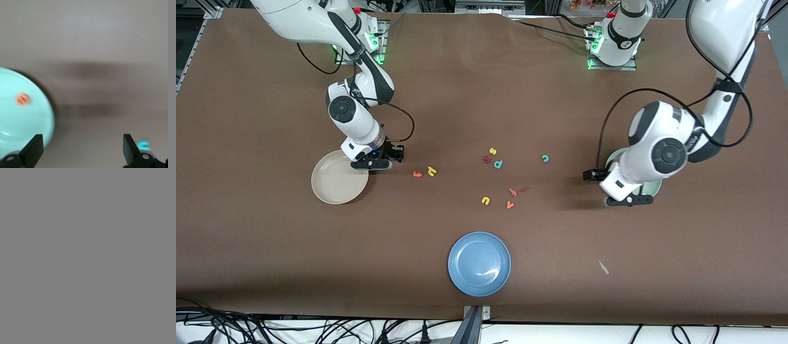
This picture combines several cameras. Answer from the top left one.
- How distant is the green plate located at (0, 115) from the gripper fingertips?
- 22.5 cm
